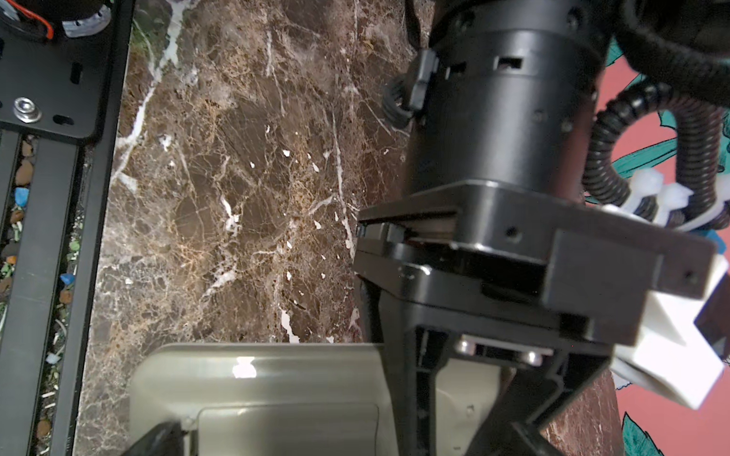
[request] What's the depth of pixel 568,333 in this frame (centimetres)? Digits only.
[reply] 9.1
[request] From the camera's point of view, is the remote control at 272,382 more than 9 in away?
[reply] No
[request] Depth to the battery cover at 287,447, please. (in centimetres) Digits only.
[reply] 9.3
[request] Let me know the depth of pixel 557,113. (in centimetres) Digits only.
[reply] 9.6
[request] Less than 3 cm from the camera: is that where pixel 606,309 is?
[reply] No
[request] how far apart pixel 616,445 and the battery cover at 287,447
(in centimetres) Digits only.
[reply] 63.9
